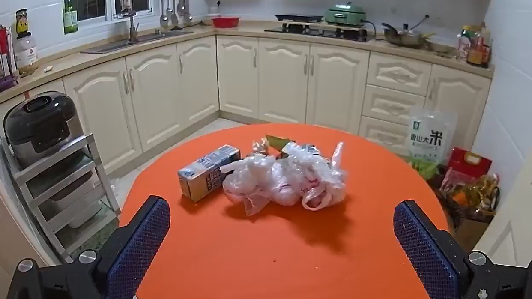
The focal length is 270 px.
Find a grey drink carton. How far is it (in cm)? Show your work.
Position in the image: (207, 171)
Edges: (202, 156), (220, 187)
Apparent size = sqrt((220 - 202)**2 + (187 - 156)**2) = 36 px
Actual size ~ 6.4 cm
Distance from the camera = focal length * actual size / apparent size = 270 * 6.4 / 36 = 48.0 cm
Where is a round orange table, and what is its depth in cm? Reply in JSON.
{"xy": [279, 286], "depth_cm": 29.3}
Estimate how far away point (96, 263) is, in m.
0.064
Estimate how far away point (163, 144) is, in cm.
188.6
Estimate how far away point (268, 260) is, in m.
0.331
